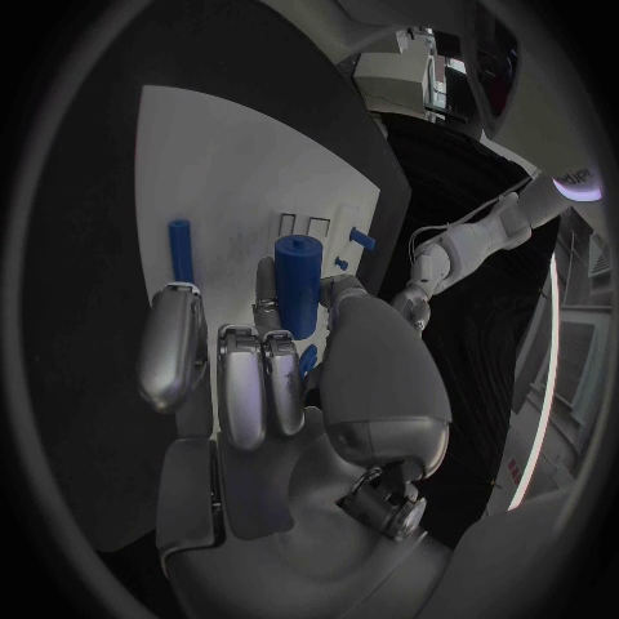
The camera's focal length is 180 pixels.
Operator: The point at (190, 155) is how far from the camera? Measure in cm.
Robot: 8.2 centimetres.
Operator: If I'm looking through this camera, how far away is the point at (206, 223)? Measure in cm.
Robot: 11.2 centimetres.
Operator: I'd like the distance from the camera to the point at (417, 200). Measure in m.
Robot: 1.107 metres.
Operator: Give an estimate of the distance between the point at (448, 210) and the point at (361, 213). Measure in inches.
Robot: 53.0 inches.
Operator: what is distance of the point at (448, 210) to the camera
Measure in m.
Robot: 1.021 metres.
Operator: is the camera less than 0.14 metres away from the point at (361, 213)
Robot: No.
